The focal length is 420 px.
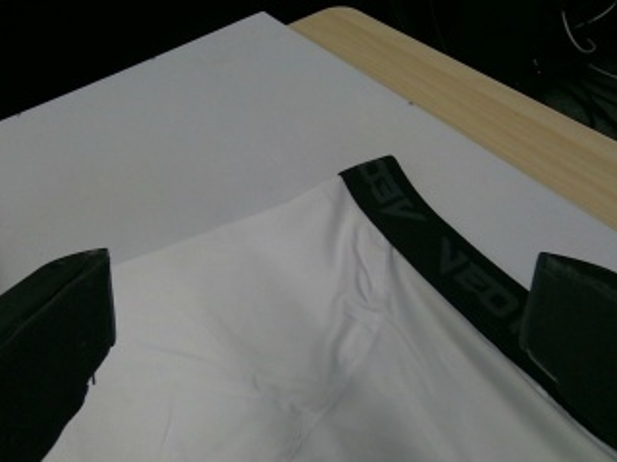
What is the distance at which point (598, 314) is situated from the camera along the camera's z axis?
0.07 m

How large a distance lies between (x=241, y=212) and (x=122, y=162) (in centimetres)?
10.6

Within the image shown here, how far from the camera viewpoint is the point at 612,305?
72mm

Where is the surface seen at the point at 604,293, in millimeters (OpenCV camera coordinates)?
(49, 10, 74)

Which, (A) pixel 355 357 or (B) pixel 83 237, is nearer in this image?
(A) pixel 355 357

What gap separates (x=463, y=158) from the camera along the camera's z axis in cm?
28.1

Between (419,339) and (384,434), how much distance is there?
0.05 metres

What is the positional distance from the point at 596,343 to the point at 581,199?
9.77 inches

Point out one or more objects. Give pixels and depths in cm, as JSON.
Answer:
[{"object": "waistband", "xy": [434, 253], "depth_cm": 23.2}]

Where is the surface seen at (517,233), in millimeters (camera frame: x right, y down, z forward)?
(116, 2, 242)

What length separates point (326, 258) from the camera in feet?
0.77

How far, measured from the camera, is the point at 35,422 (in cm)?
5.9

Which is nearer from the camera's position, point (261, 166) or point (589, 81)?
point (261, 166)

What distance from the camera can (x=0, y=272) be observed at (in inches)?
9.37

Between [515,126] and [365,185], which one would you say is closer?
[365,185]

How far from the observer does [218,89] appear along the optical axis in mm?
343

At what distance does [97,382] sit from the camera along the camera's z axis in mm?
195

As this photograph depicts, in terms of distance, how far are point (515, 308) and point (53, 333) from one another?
202mm
